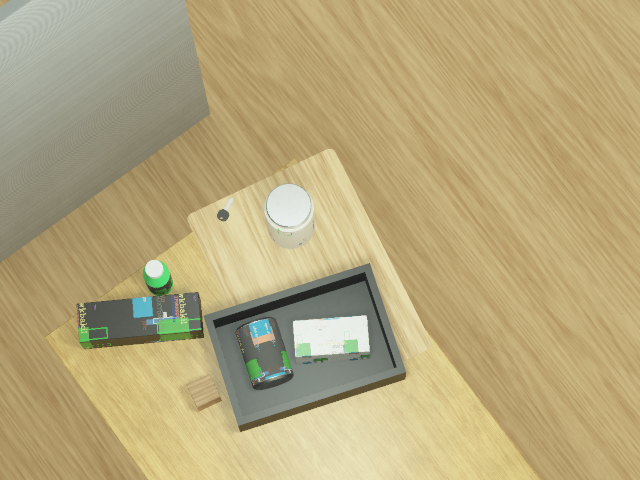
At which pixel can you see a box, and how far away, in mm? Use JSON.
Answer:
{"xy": [331, 339], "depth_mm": 3854}

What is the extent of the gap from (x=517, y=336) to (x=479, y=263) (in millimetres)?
171

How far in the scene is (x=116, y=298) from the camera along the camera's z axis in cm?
395.7

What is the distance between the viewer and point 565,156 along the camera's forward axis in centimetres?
471.0

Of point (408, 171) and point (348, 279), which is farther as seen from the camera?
point (408, 171)

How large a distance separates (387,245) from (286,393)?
828mm

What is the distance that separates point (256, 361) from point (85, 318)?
304 mm

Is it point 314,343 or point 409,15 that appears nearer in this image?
point 314,343

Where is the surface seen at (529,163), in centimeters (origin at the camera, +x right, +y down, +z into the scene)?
(43.7, -15.9, 470.8)

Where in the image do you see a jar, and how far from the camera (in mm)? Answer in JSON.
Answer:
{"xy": [290, 216], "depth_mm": 3828}

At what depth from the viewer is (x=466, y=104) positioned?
4.74 m

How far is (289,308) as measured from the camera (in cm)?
394.4

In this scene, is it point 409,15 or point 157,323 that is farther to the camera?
point 409,15

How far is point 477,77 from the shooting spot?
4.75 m

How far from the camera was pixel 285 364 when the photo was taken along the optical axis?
386.0 centimetres

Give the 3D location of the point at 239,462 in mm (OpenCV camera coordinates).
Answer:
(-138, 383, 3887)

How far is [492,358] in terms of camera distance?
15.140 ft

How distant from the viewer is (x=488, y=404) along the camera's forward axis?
4593 millimetres

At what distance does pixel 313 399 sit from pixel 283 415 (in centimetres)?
7.1
